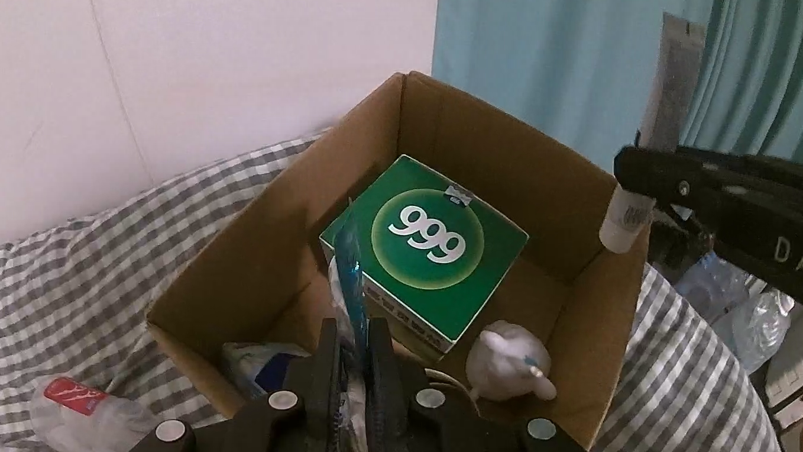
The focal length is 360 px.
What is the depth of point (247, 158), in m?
0.301
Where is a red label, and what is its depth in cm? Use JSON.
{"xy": [64, 391], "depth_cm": 17.3}
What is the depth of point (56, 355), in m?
0.220
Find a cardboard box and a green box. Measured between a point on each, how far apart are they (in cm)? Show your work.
Cardboard box: pixel (258, 284), depth ≈ 19.2 cm
Green box: pixel (439, 249), depth ≈ 17.8 cm
Gap across the image ≈ 9.7 cm
Depth gap = 19.2 − 17.8 = 1.4 cm
Total distance = √(gap across the image² + depth gap²) = √(9.7² + 1.4²) = 9.8 cm
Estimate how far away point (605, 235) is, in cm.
14.8
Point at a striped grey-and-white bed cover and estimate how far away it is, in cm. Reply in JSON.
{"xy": [58, 300], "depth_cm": 23.3}
